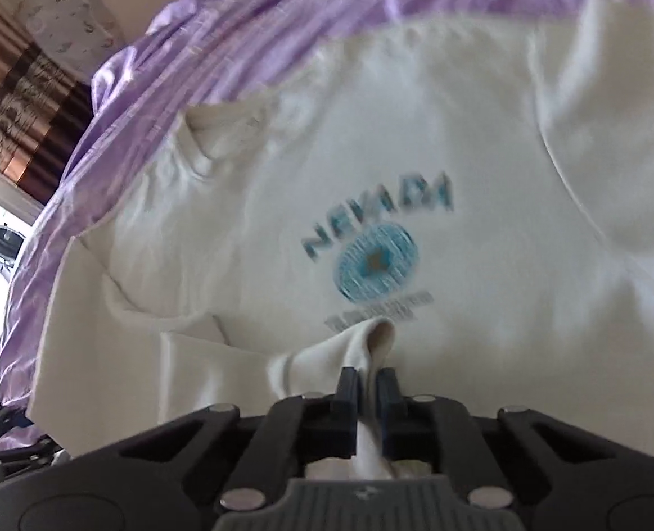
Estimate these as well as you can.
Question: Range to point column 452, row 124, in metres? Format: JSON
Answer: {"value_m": 0.226}

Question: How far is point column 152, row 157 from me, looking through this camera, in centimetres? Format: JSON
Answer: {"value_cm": 43.4}

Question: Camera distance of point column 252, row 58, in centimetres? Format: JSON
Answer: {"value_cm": 41.1}

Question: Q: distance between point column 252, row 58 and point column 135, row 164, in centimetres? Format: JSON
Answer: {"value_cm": 18.0}

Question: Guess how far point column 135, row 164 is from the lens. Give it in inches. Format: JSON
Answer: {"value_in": 17.7}

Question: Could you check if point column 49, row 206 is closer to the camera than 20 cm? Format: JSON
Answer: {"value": false}

